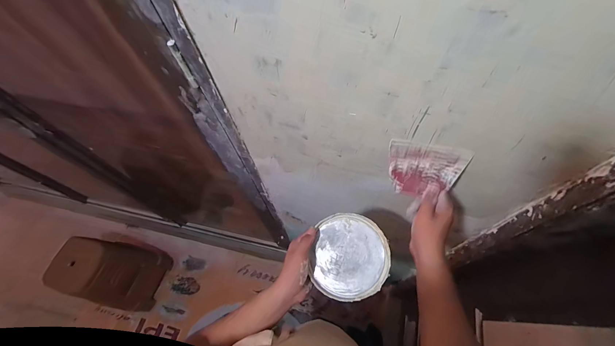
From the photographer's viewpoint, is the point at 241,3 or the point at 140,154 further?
the point at 140,154

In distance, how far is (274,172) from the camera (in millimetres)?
673

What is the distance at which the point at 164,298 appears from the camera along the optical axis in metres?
1.768

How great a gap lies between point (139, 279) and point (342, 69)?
5.755 ft

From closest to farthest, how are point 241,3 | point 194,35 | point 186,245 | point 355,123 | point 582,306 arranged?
point 241,3 → point 194,35 → point 355,123 → point 582,306 → point 186,245

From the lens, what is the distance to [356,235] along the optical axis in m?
0.508

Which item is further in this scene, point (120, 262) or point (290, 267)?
point (120, 262)

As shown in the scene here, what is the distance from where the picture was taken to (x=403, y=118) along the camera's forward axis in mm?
401

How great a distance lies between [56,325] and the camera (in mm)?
1751

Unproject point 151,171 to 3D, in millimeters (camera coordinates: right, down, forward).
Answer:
(-1059, -11, 1841)

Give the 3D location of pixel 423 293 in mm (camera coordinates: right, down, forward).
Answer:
(192, 200, 448)

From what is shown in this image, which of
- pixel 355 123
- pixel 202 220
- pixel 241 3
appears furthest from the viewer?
pixel 202 220

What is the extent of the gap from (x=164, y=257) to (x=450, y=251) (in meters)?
1.689

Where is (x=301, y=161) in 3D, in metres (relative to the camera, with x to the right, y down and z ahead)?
(-0.014, -0.024, 0.589)

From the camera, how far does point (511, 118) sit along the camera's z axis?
0.354m

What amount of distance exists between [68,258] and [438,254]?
1666 mm

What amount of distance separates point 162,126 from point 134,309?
1144 millimetres

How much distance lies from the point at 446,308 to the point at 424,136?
0.274 metres

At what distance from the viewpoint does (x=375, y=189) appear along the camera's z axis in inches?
25.82

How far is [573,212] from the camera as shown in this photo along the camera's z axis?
0.421m

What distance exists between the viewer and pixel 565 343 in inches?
19.47

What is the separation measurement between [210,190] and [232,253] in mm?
500

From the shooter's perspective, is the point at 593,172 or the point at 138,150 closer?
the point at 593,172
